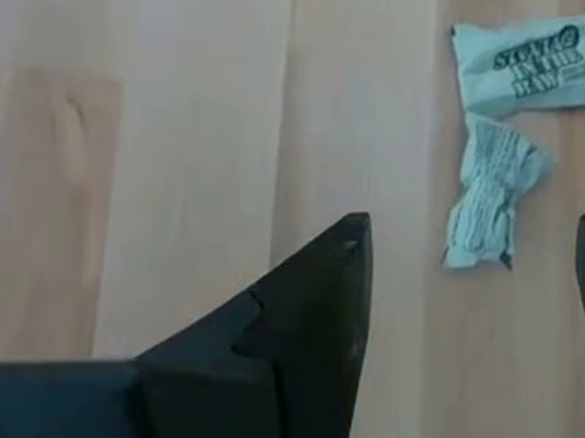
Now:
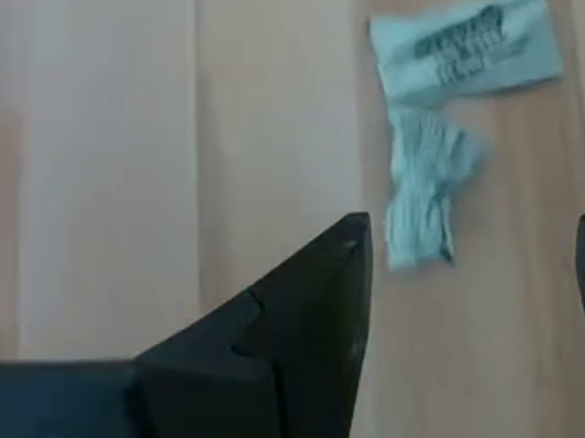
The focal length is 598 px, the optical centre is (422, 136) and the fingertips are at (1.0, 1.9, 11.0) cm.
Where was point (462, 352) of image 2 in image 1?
[509, 354]
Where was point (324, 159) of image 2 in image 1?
[399, 156]
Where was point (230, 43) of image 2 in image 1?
[322, 34]
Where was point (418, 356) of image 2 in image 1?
[467, 354]
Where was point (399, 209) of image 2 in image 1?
[465, 211]
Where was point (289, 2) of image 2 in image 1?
[380, 2]
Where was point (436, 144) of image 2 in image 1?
[509, 153]
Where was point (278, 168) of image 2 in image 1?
[354, 159]
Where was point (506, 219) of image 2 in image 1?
[564, 232]
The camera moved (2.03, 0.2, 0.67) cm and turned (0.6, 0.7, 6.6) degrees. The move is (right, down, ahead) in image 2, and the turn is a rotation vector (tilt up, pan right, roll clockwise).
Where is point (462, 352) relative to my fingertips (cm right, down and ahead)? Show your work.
In image 1: (509, 354)
Lens distortion: small
With the camera's turn undone = (509, 354) rotated by (-0.6, -0.7, -6.6) degrees = (527, 350)
Disparity in x = 527 - 462 = 65 px
Pixels from centre = 527 - 422 = 105 px
Depth = (focal length * move right - pixels from centre * move ahead) / disparity = (598 * 2.03 - 105 * 0.67) / 65 = (1213.94 - 70.35) / 65 = 1143.59 / 65 = 17.6 cm
Right of the camera = (x - centre x) * depth / focal length = (462 - 422) * 17.6 / 598 = 1.2 cm
Down from the camera = (y - centre y) * depth / focal length = (352 - 136) * 17.6 / 598 = 6.4 cm
From the fingertips = (right, down, depth) - fingertips = (1.2, 6.4, 17.6) - (1.0, 1.9, 11.0) = (0.2, 4.5, 6.6) cm
Between the fingers? no
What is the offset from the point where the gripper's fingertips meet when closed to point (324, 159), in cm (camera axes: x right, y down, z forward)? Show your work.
In image 1: (399, 156)
Lens distortion: small
With the camera's turn undone = (399, 156) rotated by (-0.6, -0.7, -6.6) degrees = (394, 165)
Disparity in x = 394 - 324 = 70 px
Pixels from centre = 394 - 422 = -28 px
Depth = (focal length * move right - pixels from centre * move ahead) / disparity = (598 * 2.03 - (-28) * 0.67) / 70 = (1213.94 - (-18.76)) / 70 = 1232.7 / 70 = 17.6 cm
Right of the camera = (x - centre x) * depth / focal length = (324 - 422) * 17.6 / 598 = -2.9 cm
Down from the camera = (y - centre y) * depth / focal length = (159 - 136) * 17.6 / 598 = 0.7 cm
From the fingertips = (right, down, depth) - fingertips = (-2.9, 0.7, 17.6) - (1.0, 1.9, 11.0) = (-3.9, -1.2, 6.6) cm
Between the fingers? no
